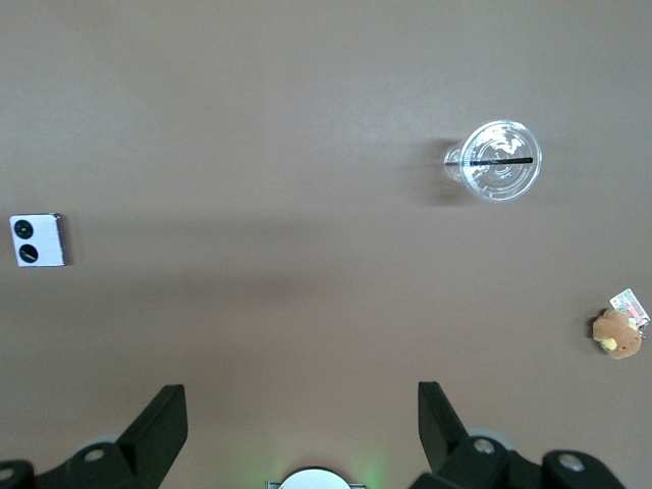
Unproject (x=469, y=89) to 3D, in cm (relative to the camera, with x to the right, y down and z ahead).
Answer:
(21.0, -23.4, 58.5)

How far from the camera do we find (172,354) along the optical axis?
0.683m

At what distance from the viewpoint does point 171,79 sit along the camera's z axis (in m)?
0.590

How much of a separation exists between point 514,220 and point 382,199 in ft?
0.702

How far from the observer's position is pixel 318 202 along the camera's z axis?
0.624 metres

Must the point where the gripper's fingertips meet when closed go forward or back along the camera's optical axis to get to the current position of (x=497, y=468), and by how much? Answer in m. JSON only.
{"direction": "back", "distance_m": 0.068}

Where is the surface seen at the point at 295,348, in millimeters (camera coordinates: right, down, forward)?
(-56, 176, 676)

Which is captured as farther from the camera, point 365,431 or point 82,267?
point 365,431

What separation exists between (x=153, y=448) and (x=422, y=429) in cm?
9.2

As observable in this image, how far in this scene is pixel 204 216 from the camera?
63.2 cm

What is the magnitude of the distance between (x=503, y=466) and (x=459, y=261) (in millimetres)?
569

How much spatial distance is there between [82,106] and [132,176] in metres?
0.127

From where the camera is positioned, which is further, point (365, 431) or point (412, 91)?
point (365, 431)

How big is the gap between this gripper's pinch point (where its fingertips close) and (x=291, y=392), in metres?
0.568

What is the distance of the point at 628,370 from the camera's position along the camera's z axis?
26.51 inches

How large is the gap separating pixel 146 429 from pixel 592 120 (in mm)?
699

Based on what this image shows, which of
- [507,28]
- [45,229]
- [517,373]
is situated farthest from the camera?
[517,373]

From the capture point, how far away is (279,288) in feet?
2.147

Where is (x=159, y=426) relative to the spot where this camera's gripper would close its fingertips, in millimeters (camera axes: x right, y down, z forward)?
(-43, -2, -39)

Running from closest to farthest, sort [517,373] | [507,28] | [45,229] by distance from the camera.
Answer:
[507,28], [45,229], [517,373]

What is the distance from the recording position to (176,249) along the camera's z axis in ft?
2.112

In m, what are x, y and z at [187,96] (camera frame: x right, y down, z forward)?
(-0.213, -0.227, 0.595)

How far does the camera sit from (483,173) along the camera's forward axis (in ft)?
1.591

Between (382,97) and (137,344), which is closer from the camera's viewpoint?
(382,97)

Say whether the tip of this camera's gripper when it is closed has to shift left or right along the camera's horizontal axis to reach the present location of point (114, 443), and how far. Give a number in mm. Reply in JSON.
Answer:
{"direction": "left", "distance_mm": 51}

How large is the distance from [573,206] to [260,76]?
52.4 centimetres

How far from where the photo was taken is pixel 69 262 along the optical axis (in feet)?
2.137
